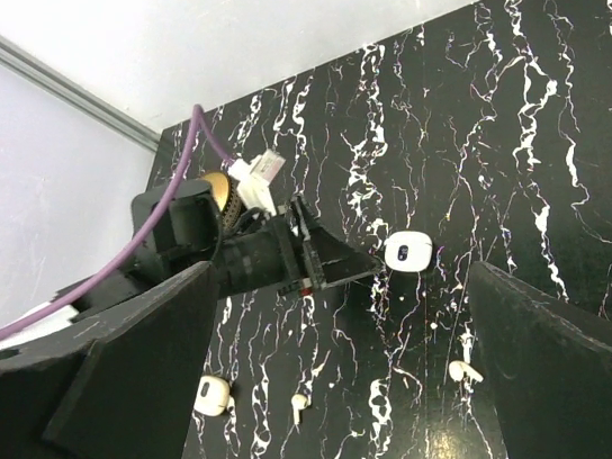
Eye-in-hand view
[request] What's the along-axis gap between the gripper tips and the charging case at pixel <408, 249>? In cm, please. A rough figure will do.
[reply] 20 centimeters
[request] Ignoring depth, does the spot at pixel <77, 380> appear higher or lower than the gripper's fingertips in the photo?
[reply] lower
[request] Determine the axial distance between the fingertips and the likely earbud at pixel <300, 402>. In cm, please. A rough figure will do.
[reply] 8 centimeters
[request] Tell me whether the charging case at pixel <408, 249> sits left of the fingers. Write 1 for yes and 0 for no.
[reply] 0
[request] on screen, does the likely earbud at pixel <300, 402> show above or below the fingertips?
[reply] below
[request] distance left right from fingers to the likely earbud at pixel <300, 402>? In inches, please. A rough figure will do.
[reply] left by 2 inches
